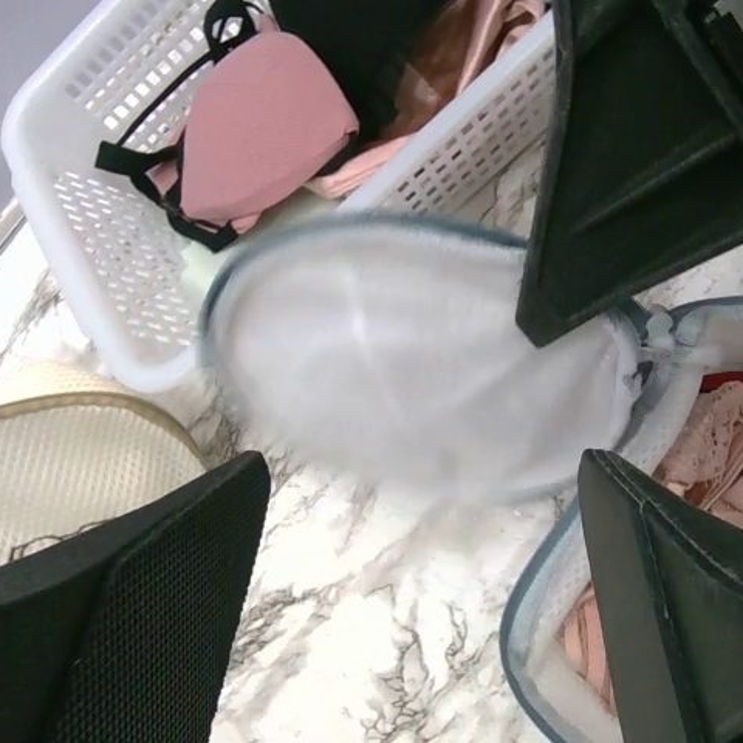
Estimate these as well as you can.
Which side of the image should the white plastic lattice basket at <109, 240> move toward to become horizontally centred? -> right
Is advancing the gripper 11 cm enough to take its fingertips past the white plastic lattice basket at <109, 240>? -> no
